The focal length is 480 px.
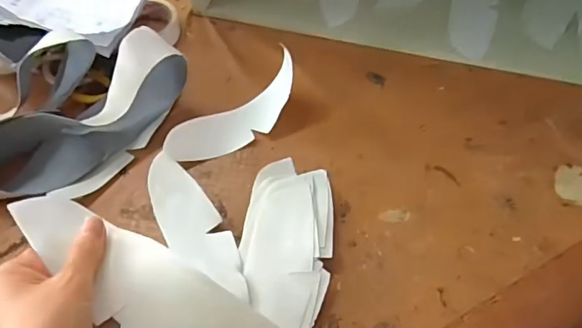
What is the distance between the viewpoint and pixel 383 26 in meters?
0.667

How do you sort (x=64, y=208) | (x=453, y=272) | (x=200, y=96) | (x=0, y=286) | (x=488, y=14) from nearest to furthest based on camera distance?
(x=0, y=286)
(x=64, y=208)
(x=453, y=272)
(x=200, y=96)
(x=488, y=14)

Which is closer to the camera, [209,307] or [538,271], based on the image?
[209,307]

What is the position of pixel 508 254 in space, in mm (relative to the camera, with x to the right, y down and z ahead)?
(201, 88, 473)

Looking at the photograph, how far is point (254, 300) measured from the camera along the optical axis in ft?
1.344

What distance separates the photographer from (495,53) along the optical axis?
0.629 meters

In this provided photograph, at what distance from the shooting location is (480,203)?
50.8cm

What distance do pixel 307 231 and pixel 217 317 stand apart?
0.172 meters

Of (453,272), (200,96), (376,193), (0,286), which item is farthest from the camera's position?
(200,96)

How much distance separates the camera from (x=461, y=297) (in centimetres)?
43.8

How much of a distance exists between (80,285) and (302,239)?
0.737 ft

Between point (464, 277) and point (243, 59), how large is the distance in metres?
0.369

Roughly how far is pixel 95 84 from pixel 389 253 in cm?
40.0

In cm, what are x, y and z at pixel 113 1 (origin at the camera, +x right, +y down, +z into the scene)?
(-21.7, -19.5, 59.2)

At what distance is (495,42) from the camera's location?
0.638 m

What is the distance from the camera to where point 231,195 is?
1.651 feet

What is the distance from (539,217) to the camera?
1.643 feet

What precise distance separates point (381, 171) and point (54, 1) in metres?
0.443

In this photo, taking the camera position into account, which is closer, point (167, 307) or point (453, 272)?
point (167, 307)

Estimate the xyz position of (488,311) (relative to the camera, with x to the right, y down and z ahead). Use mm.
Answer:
(169, 130, 429)

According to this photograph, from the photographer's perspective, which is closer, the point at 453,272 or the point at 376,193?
the point at 453,272

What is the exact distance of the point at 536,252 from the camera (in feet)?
1.565

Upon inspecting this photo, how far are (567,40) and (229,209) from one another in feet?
1.517
